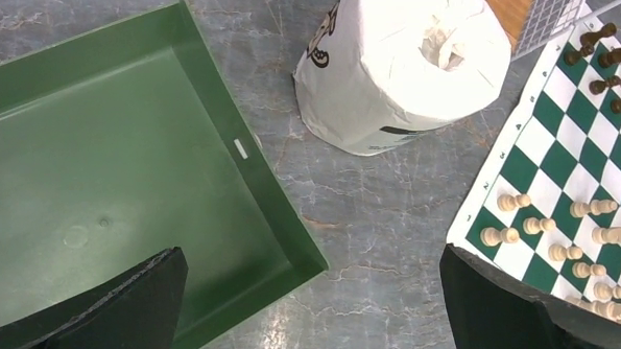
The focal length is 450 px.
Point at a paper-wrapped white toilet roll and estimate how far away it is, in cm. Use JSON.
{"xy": [401, 70], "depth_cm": 25.6}
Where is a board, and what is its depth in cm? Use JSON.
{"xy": [567, 157], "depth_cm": 45.2}
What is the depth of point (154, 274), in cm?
11.8
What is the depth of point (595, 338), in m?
0.072
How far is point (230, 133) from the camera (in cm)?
29.8
